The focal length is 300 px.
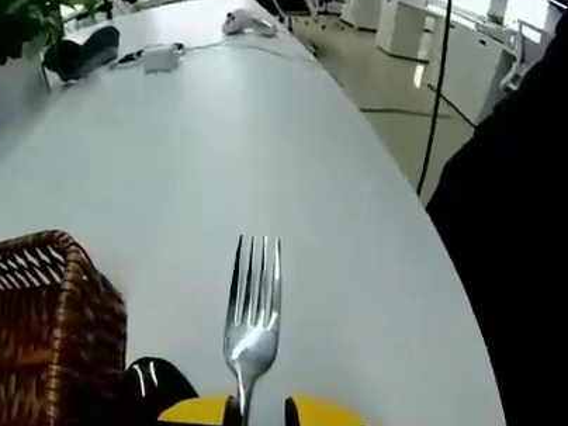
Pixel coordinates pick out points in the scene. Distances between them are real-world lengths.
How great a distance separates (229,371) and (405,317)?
9.6 cm

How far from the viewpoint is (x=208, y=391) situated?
114 mm

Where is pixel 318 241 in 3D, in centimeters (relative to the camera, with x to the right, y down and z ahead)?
(2.1, 1.7, 17.6)

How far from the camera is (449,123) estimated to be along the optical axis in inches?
71.92

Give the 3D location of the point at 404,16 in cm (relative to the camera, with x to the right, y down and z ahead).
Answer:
(124.7, -205.8, 237.1)

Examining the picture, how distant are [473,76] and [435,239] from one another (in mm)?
2191

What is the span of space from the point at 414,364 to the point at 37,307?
0.714ft

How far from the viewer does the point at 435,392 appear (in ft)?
0.377

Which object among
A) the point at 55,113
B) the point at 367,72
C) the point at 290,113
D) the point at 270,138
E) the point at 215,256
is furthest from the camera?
the point at 367,72

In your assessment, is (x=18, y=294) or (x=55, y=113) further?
(x=55, y=113)

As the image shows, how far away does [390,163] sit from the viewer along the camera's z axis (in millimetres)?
232

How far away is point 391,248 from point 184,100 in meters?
0.265

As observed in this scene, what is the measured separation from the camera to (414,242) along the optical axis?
17.8cm

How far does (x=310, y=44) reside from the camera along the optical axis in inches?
110.44

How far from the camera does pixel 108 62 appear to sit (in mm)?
445

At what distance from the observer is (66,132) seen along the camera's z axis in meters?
0.276

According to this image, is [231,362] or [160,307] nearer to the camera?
[231,362]

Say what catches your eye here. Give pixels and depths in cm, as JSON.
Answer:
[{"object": "spoon", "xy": [149, 383], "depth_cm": 10.6}, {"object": "fork", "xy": [253, 310], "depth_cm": 14.2}, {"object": "white table", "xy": [220, 141], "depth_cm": 24.5}]
